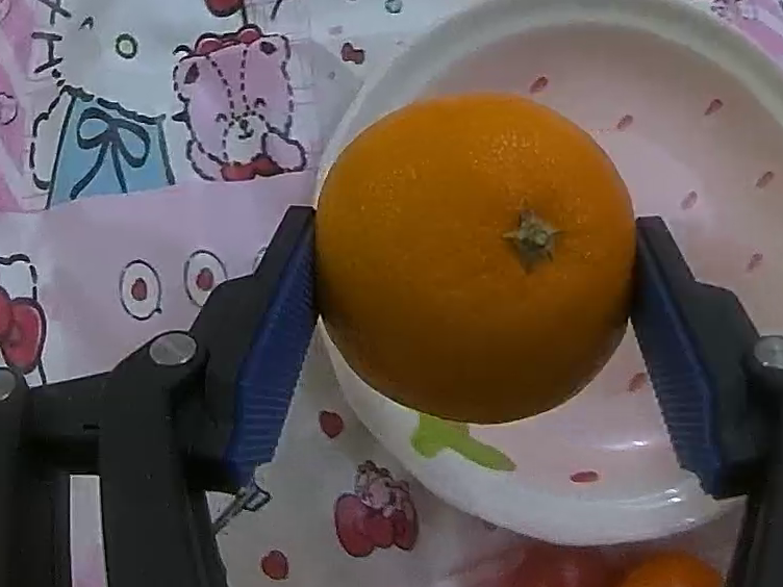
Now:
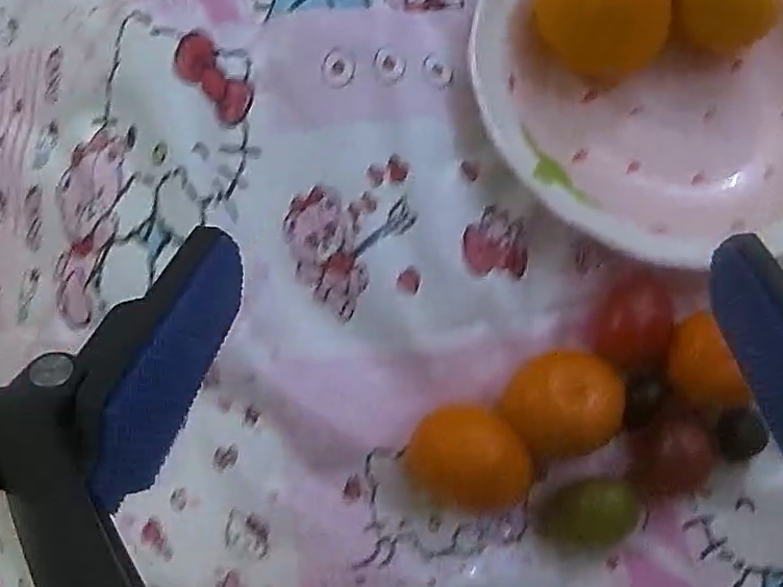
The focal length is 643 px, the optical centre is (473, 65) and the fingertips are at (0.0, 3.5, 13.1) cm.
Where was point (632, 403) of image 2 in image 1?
out of view
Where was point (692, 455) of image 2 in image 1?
out of view
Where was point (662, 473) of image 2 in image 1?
out of view
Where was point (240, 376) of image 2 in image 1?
out of view
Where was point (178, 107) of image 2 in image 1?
out of view
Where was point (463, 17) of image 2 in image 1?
[304, 187]
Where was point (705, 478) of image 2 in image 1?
out of view
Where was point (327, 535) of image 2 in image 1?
out of view
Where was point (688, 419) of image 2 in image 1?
out of view
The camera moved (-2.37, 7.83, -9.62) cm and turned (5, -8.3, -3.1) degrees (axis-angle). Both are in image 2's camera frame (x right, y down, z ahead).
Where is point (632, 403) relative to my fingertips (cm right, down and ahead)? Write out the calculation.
Match in image 1: out of view, so can't triangulate
Depth by eye ≈ 20.8 cm
Right of the camera ≈ 5.9 cm
Down from the camera ≈ 12.5 cm
Offset = (right, down, depth) - fingertips = (5.9, 12.5, 20.8) - (0.0, 3.5, 13.1) = (5.9, 9.0, 7.7) cm
Is that point where the fingertips would close? no
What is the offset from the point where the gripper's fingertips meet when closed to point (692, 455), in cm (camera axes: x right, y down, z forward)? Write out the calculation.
Match in image 1: out of view, so can't triangulate
Depth by eye ≈ 19.3 cm
Right of the camera ≈ 8.0 cm
Down from the camera ≈ 14.2 cm
Offset = (right, down, depth) - fingertips = (8.0, 14.2, 19.3) - (0.0, 3.5, 13.1) = (8.0, 10.7, 6.2) cm
Is that point where the fingertips would close? no
